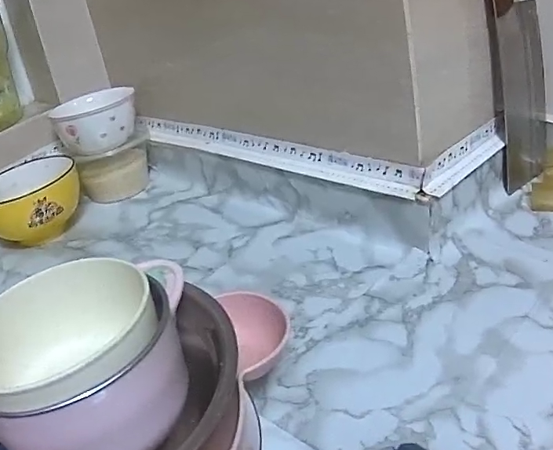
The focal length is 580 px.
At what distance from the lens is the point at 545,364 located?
370 millimetres

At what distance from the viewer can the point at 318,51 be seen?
50.7 centimetres

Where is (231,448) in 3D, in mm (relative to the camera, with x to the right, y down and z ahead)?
(-21, 111, 278)

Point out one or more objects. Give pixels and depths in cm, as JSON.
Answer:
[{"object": "small pink bowl", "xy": [255, 331], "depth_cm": 36.0}]

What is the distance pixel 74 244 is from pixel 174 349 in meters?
0.40

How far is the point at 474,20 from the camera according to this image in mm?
505

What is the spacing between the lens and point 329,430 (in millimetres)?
349

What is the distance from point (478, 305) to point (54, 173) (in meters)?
0.53

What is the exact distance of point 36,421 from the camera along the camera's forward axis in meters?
0.24

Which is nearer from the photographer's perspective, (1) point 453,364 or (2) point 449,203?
(1) point 453,364

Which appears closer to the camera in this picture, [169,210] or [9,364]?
[9,364]

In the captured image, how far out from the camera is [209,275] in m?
0.53

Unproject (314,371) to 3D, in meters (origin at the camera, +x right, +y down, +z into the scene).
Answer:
(0.028, 0.101, 0.400)

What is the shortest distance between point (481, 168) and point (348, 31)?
0.18m

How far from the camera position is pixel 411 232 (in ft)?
1.67

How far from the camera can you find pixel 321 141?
0.56 meters

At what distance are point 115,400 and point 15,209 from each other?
416 millimetres

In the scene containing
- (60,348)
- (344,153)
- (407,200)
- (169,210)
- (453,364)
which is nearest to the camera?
(60,348)
